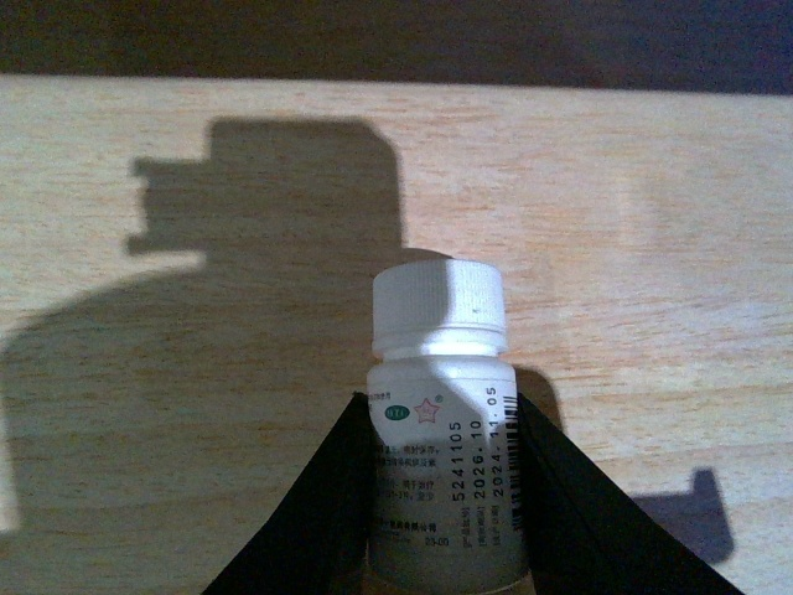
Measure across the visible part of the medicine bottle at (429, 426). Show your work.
Actual span ≈ 2.6 cm
Endpoints: (373, 426), (519, 426)
Apparent span = 519 − 373 = 146 px
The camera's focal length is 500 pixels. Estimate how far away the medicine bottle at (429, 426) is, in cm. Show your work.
Distance = focal length × actual span / apparent span = 500 × 2.6 / 146 = 8.9 cm
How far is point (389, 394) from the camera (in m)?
0.087
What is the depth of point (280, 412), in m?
0.111
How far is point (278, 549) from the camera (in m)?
0.062
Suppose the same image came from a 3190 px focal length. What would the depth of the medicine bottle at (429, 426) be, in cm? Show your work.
Distance = focal length × actual span / apparent span = 3190 × 2.6 / 146 = 56.8 cm
